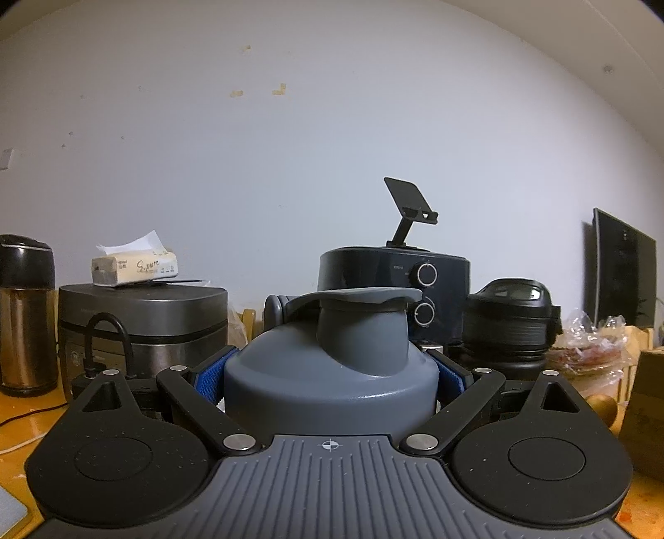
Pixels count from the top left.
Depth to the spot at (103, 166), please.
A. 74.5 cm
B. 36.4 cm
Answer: A. 74.5 cm
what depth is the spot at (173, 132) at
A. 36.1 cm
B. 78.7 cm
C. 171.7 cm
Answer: B. 78.7 cm
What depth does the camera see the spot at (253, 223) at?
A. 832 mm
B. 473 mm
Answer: A. 832 mm
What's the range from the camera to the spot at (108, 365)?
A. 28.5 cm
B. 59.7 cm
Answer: A. 28.5 cm
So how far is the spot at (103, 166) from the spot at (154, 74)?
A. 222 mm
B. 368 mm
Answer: B. 368 mm
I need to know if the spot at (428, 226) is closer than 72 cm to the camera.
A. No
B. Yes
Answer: A. No
